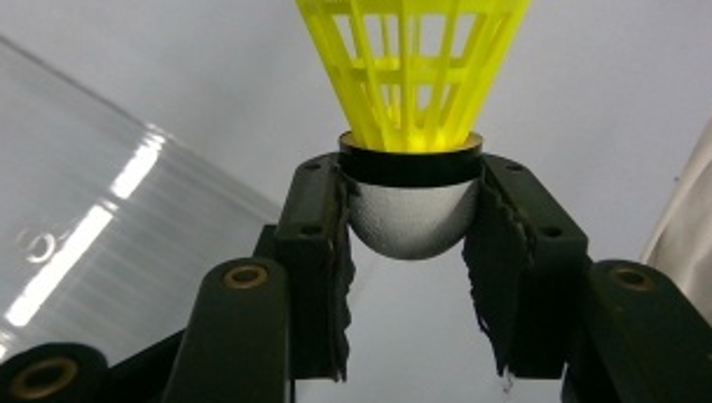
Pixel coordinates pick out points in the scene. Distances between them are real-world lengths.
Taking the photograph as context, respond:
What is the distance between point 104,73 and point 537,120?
261mm

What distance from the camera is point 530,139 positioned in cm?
31.3

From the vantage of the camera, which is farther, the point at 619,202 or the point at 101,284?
the point at 619,202

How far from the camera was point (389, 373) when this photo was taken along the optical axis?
0.946ft

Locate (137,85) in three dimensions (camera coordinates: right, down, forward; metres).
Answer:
(-0.126, -0.067, 0.291)

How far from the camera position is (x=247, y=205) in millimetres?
290

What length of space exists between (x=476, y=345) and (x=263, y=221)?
14.1 cm

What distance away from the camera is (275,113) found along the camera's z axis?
0.30 metres

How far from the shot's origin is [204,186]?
28.8cm

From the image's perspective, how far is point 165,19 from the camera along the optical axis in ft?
0.97

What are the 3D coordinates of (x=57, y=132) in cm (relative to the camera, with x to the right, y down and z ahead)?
(-16.6, -3.9, 28.2)

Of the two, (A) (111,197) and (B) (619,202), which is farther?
(B) (619,202)

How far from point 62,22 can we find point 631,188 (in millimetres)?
358

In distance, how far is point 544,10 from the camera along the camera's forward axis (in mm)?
324

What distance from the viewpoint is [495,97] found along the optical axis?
314 millimetres

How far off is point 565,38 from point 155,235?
0.28 meters

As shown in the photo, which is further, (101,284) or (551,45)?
(551,45)

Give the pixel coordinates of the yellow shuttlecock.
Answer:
(415, 29)
